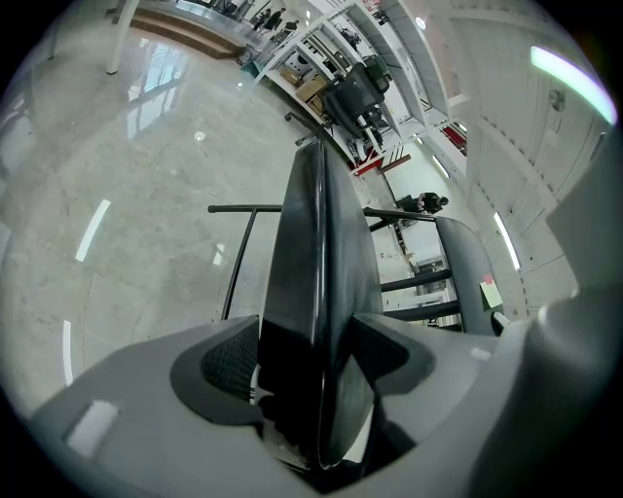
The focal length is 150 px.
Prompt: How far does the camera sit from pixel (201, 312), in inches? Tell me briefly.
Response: Pixel (201, 312) sits about 15.1 in away.

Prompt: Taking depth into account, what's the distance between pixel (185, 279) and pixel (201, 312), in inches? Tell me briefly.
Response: About 4.5 in apart.

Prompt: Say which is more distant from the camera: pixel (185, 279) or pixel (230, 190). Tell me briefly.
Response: pixel (230, 190)

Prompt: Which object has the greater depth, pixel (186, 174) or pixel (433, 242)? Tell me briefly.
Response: Pixel (433, 242) is more distant.

